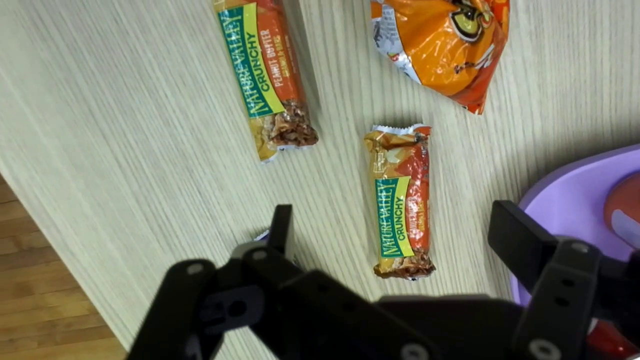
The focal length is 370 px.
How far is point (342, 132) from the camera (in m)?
0.270
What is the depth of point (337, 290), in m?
0.093
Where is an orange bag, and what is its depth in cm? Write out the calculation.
Location: (445, 54)
Edge pixels: (388, 57), (500, 57)
Span in pixels = 500 − 388 = 112 px
Actual span ≈ 6.2 cm
Distance = focal length × actual span / span in pixels = 370 × 6.2 / 112 = 20.5 cm
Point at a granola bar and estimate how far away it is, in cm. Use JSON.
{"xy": [403, 215], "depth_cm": 26.3}
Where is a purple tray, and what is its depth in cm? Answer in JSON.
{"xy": [575, 200], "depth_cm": 27.6}
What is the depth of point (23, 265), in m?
1.254
